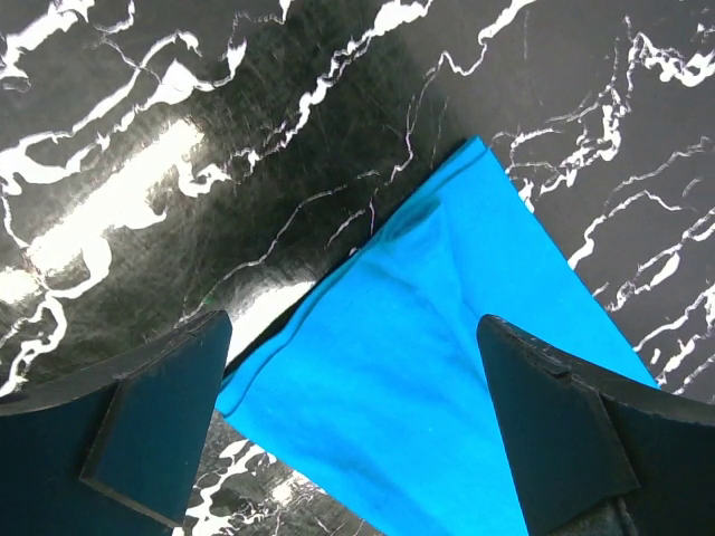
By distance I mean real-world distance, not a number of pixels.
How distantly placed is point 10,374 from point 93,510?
0.18m

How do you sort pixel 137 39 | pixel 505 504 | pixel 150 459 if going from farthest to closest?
pixel 505 504 → pixel 137 39 → pixel 150 459

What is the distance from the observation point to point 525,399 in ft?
0.37

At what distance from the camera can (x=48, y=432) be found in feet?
0.20

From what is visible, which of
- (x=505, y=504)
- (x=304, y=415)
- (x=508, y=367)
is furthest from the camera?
(x=505, y=504)

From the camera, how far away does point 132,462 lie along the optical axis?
0.09m

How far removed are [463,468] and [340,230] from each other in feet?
0.58

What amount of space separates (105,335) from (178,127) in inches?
4.23

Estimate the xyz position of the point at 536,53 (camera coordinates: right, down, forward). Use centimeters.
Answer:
(9.6, -11.9, 23.4)

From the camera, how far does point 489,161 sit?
0.777ft

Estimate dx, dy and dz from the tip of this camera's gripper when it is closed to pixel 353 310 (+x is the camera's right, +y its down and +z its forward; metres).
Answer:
(-0.001, 0.002, 0.088)

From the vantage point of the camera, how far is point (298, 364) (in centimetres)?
23.5

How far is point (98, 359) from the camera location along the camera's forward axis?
0.21 metres

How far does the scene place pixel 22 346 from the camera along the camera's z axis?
20.5 centimetres

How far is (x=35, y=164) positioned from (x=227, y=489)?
195 mm

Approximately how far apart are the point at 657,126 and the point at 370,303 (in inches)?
8.16

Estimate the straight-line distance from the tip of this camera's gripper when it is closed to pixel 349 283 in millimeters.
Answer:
84

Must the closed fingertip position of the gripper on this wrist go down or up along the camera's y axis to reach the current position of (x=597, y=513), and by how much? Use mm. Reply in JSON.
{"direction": "down", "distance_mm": 26}

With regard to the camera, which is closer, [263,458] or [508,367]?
[508,367]

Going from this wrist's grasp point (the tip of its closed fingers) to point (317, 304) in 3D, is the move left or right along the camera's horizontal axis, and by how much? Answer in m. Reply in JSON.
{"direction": "left", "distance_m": 0.020}

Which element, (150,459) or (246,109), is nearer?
(150,459)

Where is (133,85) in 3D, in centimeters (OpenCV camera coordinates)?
(-10.0, -8.3, 19.1)

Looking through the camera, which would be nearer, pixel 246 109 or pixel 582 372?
pixel 582 372

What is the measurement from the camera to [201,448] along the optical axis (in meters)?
0.13

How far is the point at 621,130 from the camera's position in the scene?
0.26m

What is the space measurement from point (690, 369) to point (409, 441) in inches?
8.82

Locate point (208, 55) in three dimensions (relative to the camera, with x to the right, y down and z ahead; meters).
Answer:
(-0.068, -0.098, 0.195)
